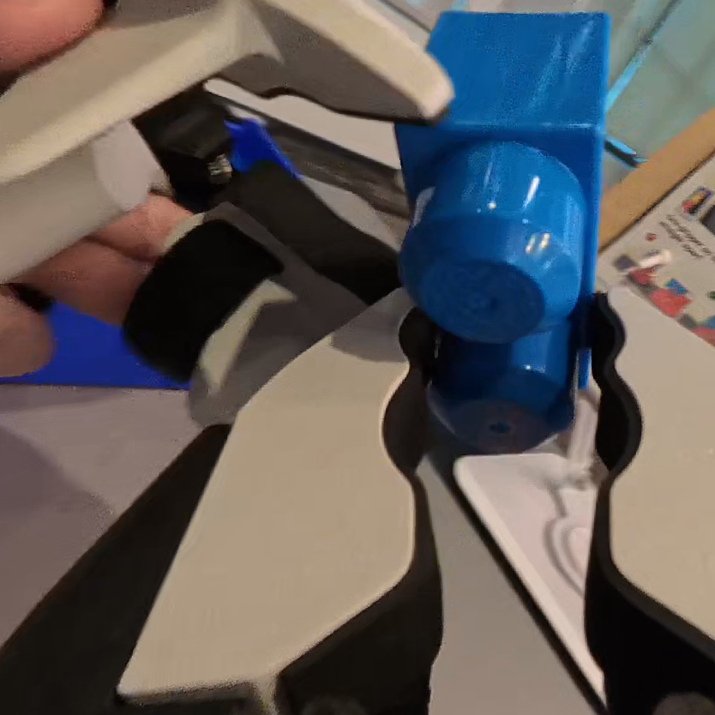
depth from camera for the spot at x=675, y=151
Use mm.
Its depth is about 448 millimeters.
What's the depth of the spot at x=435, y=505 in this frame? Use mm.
475 millimeters or so.
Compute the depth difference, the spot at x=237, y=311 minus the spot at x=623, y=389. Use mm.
I'd say 83 millimeters.
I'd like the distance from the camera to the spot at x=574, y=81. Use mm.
It's about 99 millimeters away.
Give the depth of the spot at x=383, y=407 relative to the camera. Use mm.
Roughly 99 millimeters.
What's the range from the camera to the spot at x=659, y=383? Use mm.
The camera is 94 millimeters from the spot at x=659, y=383.
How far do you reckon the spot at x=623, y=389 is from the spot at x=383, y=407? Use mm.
Roughly 35 millimeters in a straight line.
